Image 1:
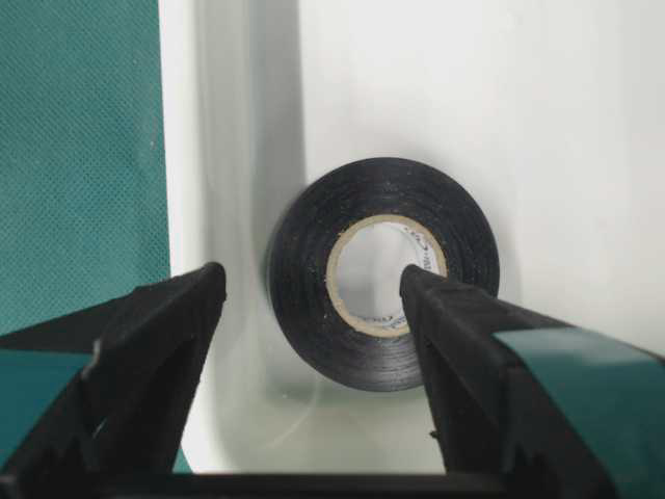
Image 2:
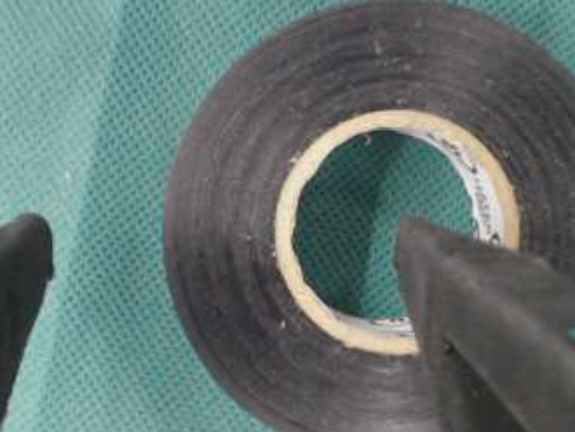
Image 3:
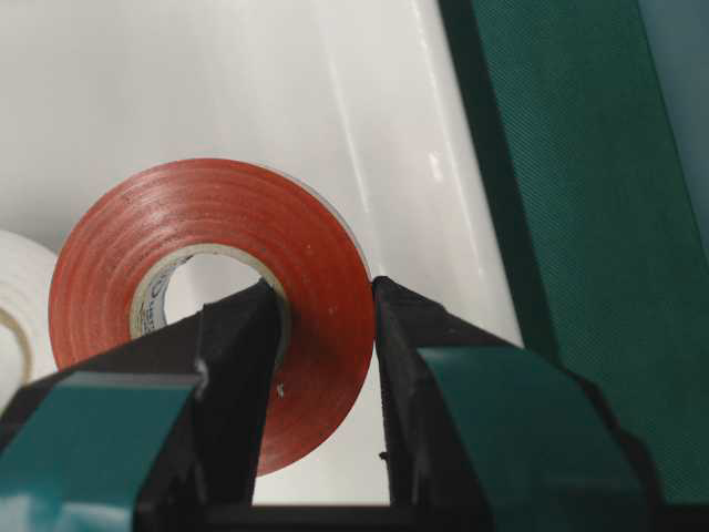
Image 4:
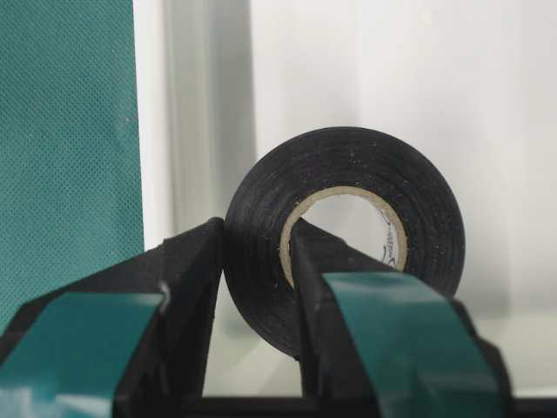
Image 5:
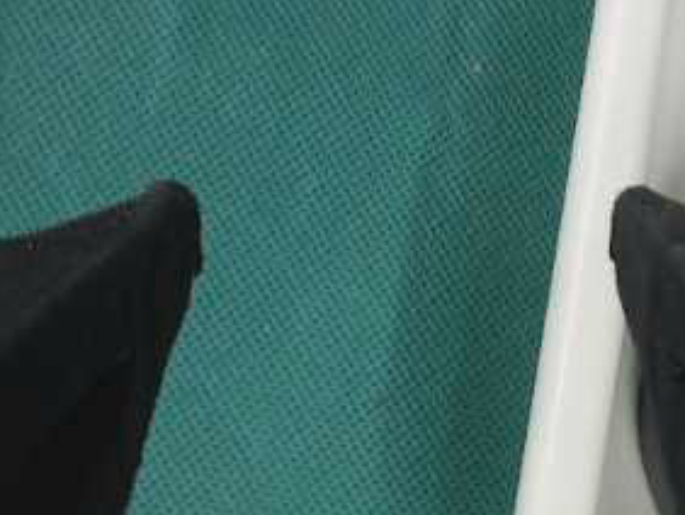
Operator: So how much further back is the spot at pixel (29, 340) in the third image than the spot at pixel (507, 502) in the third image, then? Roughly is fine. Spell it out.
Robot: Twelve centimetres.
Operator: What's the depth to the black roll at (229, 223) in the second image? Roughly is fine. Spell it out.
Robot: Seventeen centimetres.
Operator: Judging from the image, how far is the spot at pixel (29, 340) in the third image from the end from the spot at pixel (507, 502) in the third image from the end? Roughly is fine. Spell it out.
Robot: Sixteen centimetres.
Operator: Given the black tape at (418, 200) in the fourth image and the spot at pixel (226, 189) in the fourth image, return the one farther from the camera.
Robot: The spot at pixel (226, 189) in the fourth image.
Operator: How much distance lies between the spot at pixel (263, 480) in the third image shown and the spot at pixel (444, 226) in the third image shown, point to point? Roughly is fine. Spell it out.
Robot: Ten centimetres.
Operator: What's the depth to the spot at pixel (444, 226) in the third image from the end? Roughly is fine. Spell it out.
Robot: Twenty-four centimetres.
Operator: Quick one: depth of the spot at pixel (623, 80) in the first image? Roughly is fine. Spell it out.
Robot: Twenty-two centimetres.
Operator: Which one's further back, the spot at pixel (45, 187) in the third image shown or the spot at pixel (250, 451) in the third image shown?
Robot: The spot at pixel (45, 187) in the third image shown.
